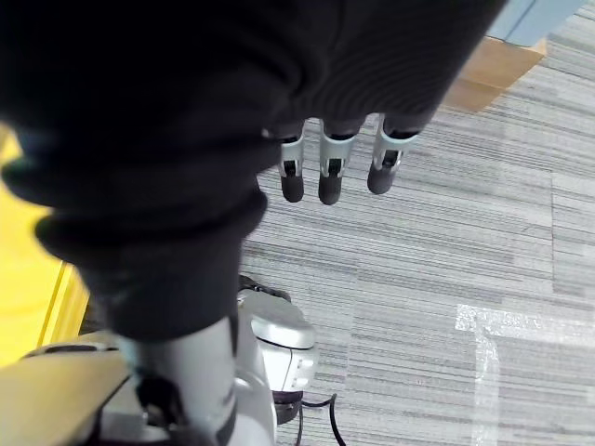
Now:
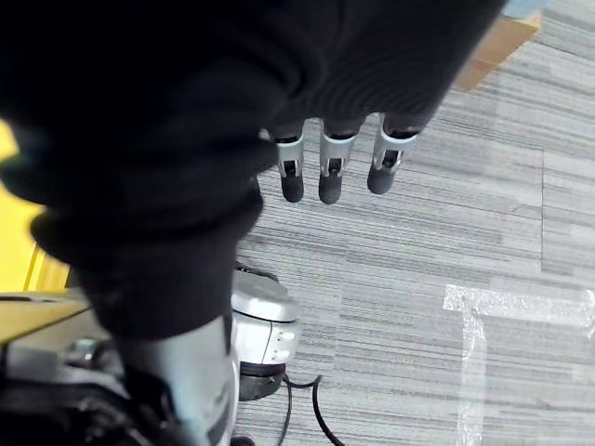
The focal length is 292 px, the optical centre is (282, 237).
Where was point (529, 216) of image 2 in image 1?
[539, 235]
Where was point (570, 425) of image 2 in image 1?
out of view
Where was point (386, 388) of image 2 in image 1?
[398, 410]
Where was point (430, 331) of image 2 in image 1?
[443, 351]
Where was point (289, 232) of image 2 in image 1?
[301, 250]
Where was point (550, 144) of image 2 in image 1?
[559, 165]
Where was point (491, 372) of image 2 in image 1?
[504, 394]
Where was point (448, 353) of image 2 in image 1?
[461, 374]
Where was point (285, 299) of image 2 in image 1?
[302, 325]
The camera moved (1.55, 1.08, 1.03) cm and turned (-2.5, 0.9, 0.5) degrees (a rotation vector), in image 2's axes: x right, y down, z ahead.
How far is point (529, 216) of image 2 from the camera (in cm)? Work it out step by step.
In image 1: (539, 235)
Lens distortion: small
Without the rotation = (539, 235) rotated by (2.5, -0.9, -0.5) degrees = (531, 220)
Shift in y = 220 - 216 = 4 px, too small to triangulate
Depth ≈ 68.6 cm
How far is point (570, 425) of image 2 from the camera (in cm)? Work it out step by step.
In image 1: out of view, so can't triangulate
Depth ≈ 63.2 cm
